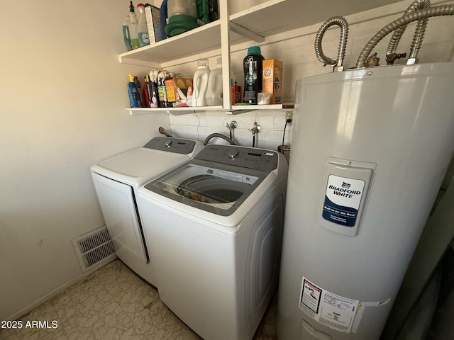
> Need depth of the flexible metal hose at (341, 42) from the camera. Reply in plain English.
The depth of the flexible metal hose at (341, 42) is 2.6 ft.
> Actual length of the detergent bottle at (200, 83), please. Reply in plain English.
Judging from the image, the detergent bottle at (200, 83) is about 0.9 ft long.
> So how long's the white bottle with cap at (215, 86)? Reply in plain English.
The estimated length of the white bottle with cap at (215, 86) is 0.9 ft.
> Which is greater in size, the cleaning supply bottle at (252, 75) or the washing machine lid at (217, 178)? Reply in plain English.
The larger object between the cleaning supply bottle at (252, 75) and the washing machine lid at (217, 178) turns out to be the washing machine lid.
